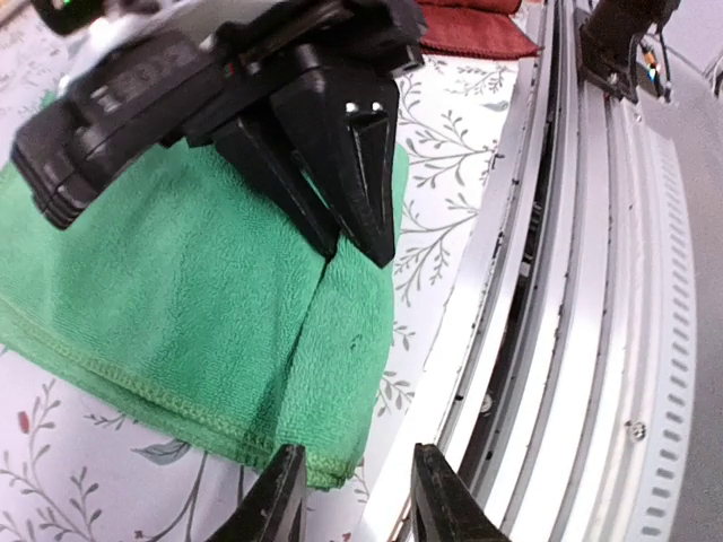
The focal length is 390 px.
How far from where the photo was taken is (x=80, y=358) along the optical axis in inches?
4.98

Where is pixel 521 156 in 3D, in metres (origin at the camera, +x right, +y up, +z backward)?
(0.105, 0.070, -0.227)

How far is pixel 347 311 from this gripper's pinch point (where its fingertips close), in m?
0.054

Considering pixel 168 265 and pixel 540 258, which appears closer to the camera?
pixel 168 265

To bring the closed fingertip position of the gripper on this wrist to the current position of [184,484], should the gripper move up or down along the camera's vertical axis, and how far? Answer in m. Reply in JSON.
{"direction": "down", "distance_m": 0.036}

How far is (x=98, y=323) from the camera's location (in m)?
0.132

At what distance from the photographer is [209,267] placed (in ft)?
0.495

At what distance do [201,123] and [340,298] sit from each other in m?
0.085

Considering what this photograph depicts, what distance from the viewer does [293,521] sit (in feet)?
0.261

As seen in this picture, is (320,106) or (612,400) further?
(612,400)

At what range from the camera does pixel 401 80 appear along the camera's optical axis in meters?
0.242

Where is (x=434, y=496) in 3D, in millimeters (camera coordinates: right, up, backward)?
(16, -49, -71)

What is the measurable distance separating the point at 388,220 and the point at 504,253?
0.078m

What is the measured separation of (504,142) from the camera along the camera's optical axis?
0.754 ft

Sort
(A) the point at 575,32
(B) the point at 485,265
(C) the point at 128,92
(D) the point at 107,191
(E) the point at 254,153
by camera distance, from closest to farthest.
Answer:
1. (C) the point at 128,92
2. (E) the point at 254,153
3. (D) the point at 107,191
4. (B) the point at 485,265
5. (A) the point at 575,32

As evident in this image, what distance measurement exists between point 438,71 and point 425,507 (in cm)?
27.0

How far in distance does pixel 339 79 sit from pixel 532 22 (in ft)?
1.147

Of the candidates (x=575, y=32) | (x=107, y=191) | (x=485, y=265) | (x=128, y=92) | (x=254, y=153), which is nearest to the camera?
(x=128, y=92)

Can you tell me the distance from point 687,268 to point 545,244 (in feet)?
0.419

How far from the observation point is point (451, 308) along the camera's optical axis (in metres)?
0.175

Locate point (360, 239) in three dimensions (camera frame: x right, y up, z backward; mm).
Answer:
(1, 10, -145)

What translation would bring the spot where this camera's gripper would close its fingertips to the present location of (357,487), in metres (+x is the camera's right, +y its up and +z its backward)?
(-0.001, -0.036, -0.042)

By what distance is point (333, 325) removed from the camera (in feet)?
0.426

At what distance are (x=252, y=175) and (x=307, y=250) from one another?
0.121 ft

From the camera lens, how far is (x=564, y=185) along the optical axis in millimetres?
221

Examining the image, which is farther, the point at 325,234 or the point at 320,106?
the point at 325,234

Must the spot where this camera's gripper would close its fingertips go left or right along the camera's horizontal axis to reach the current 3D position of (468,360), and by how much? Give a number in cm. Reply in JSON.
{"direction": "right", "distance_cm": 5.0}
